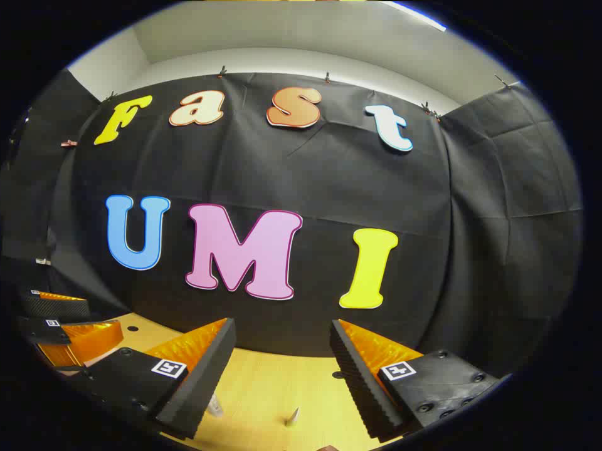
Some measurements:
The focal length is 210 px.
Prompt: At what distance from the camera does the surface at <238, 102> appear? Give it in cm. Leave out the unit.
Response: 69.8

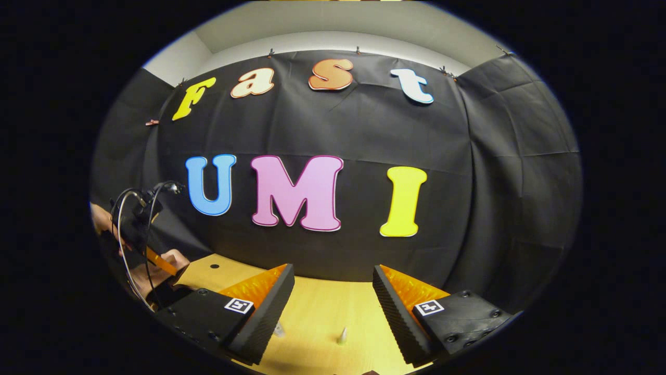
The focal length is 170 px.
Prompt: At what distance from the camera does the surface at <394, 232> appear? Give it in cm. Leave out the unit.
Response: 63.1

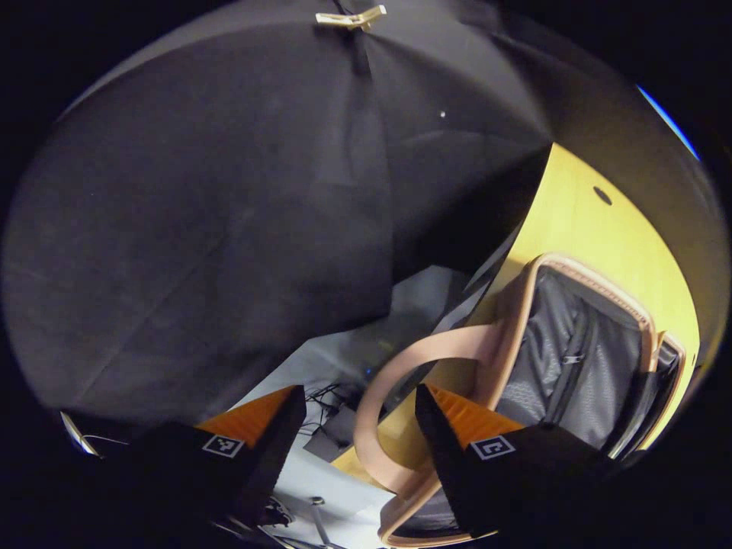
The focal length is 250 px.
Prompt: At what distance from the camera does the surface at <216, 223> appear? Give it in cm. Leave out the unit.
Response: 24.6

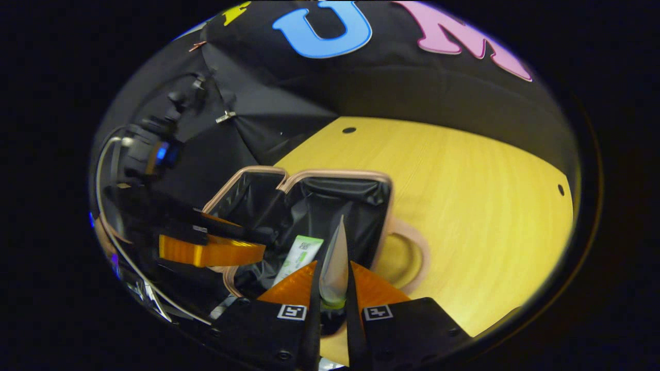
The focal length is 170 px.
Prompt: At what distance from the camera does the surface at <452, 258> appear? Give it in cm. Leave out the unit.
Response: 21.3

